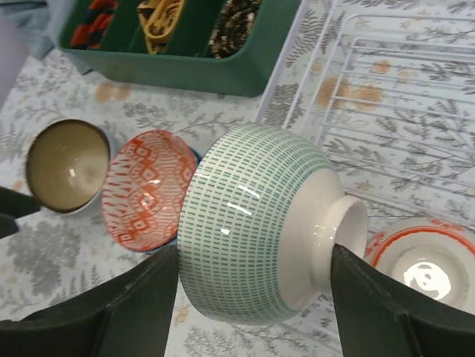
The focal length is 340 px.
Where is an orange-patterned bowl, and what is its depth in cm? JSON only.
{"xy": [150, 174], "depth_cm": 36.7}
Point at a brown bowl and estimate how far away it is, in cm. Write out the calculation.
Pixel: (70, 155)
Endpoints: (51, 209), (82, 121)
Size in the image = sqrt((82 - 51)^2 + (209 - 121)^2) = 93 px
Real size: about 11.0 cm
Distance = focal length * real size / size in the image = 340 * 11.0 / 93 = 40.2 cm
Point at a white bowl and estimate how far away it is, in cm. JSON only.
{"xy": [431, 254], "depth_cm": 22.7}
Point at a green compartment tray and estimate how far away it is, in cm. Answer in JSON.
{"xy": [186, 66], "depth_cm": 37.5}
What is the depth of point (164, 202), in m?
0.37
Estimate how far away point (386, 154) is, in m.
0.34
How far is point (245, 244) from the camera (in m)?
0.13
